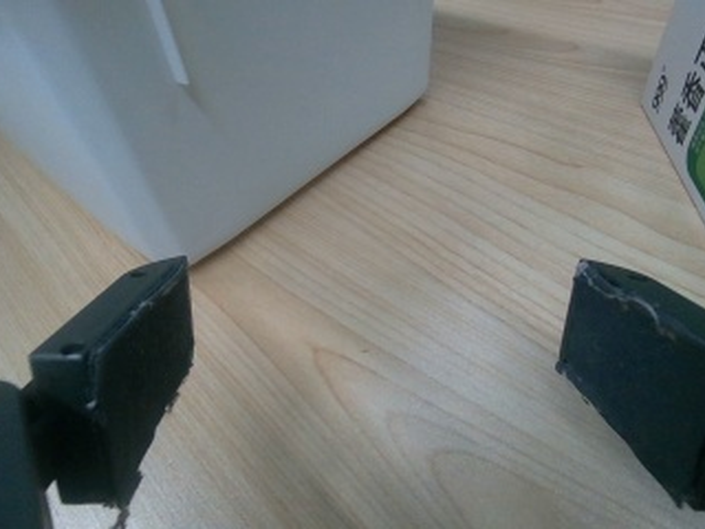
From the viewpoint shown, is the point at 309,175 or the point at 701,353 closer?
the point at 701,353

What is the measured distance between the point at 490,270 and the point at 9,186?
0.227 meters

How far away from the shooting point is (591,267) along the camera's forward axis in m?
0.088

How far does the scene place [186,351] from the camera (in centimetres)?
9.1

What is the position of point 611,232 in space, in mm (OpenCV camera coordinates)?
(90, -11, 171)

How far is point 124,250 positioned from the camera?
0.617 feet

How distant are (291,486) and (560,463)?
0.068 meters

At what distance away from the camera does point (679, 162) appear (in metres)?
0.185

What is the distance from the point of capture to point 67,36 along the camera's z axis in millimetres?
107

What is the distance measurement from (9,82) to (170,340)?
4.53 inches

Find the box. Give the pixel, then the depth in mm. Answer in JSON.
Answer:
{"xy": [194, 100], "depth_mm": 138}

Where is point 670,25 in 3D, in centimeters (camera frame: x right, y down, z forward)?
(12.4, -9.3, 19.2)

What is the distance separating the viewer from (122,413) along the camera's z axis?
0.067 meters

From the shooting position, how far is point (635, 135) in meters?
0.206

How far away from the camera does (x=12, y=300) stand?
174 mm

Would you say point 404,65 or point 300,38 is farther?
point 404,65

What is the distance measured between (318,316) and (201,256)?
0.162ft

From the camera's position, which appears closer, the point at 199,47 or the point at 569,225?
the point at 199,47
